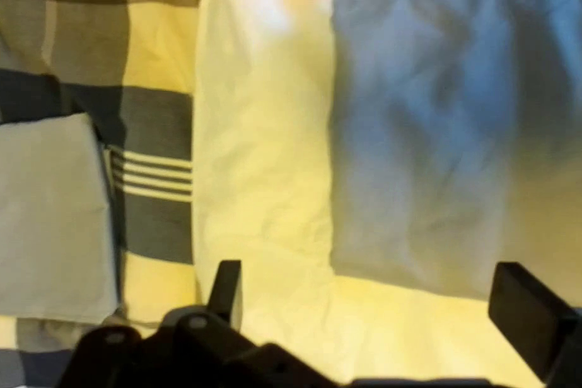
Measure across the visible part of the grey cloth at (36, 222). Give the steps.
True size: about 20.0 cm
Edges: (23, 123), (50, 319)
Size in pixels = sqrt((50 - 23)^2 + (319 - 123)^2) = 198 px
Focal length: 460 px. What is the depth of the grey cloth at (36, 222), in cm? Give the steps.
Depth = focal length * true size / size in pixels = 460 * 20.0 / 198 = 46.5 cm
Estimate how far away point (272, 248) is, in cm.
36.7
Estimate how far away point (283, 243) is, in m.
0.36
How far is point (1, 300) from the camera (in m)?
0.50
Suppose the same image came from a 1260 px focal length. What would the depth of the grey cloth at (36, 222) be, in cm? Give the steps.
Depth = focal length * true size / size in pixels = 1260 * 20.0 / 198 = 127.3 cm
